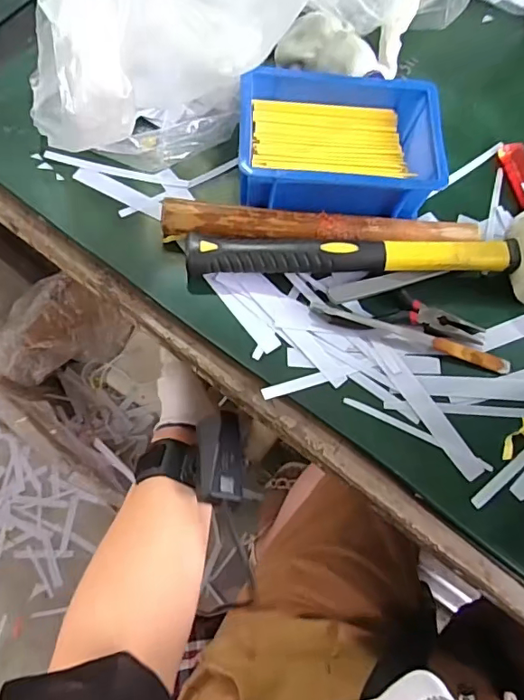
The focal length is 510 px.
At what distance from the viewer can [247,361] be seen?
343mm

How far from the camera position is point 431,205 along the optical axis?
0.41m

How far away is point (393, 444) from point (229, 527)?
80.0 centimetres

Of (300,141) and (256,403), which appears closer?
(256,403)

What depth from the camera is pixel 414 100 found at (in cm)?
38.7

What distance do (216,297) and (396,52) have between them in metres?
0.28

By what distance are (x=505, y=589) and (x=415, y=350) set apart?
16.4 cm

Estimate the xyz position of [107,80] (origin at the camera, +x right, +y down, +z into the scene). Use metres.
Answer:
(-0.084, -0.146, 0.278)

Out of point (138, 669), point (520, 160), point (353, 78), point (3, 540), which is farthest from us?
point (3, 540)

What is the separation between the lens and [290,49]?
0.42m

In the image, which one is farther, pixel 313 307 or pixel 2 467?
pixel 2 467

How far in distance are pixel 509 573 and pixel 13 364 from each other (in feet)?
2.67

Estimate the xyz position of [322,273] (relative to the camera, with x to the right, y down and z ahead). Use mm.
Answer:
(44, -55, 368)

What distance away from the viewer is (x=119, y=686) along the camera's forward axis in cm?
25.3

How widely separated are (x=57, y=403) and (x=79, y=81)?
805 millimetres

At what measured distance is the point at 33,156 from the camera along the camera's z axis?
38.8 centimetres

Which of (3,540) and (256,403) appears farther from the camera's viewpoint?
(3,540)

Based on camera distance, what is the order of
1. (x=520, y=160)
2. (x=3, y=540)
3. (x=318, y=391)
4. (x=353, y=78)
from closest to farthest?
1. (x=318, y=391)
2. (x=353, y=78)
3. (x=520, y=160)
4. (x=3, y=540)

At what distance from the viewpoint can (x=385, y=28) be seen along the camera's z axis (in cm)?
44.4

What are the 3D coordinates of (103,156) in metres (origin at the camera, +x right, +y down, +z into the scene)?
(-0.123, -0.149, 0.396)

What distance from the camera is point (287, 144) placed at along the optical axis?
0.38 meters

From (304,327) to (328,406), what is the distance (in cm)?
5.8

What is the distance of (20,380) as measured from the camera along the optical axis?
888 millimetres
